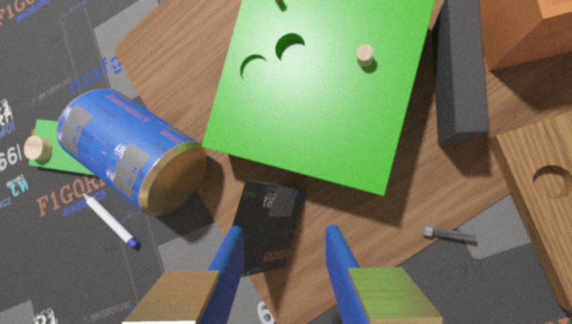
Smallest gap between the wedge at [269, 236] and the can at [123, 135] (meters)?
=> approx. 0.07 m
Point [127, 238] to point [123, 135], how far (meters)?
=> approx. 0.12 m
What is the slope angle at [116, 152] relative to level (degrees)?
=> approx. 2 deg
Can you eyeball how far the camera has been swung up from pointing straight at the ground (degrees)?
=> approx. 16 deg
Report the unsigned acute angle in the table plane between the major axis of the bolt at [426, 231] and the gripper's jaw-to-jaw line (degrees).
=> approx. 10 deg
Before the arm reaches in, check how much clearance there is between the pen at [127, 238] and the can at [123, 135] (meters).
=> approx. 0.05 m
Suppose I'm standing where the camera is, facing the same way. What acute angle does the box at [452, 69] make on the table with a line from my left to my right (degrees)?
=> approx. 90 deg
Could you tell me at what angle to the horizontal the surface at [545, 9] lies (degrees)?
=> approx. 0 deg
